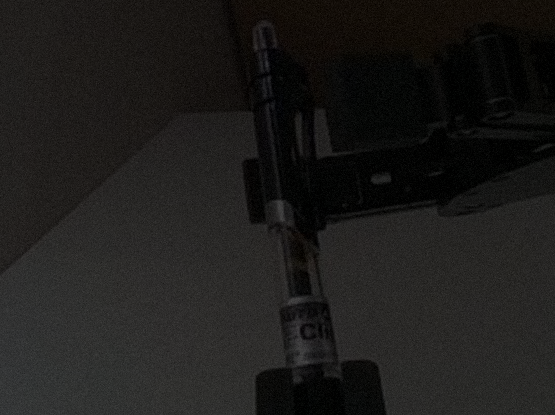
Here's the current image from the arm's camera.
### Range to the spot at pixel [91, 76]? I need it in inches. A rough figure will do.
29 inches

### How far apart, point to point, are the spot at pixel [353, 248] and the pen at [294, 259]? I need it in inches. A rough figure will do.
16 inches

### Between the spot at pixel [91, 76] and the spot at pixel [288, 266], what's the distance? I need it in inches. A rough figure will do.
23 inches

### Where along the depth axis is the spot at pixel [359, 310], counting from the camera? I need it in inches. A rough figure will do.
20 inches

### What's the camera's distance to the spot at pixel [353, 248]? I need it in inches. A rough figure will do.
23 inches

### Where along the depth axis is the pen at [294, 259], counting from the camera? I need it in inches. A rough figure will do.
7 inches

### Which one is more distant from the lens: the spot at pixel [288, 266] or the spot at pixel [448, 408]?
the spot at pixel [448, 408]

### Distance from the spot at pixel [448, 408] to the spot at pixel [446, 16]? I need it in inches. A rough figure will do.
20 inches

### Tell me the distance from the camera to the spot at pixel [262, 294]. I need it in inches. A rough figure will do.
22 inches

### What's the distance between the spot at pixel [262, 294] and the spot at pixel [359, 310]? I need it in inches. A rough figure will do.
3 inches

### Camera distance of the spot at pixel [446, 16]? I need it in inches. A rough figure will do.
32 inches

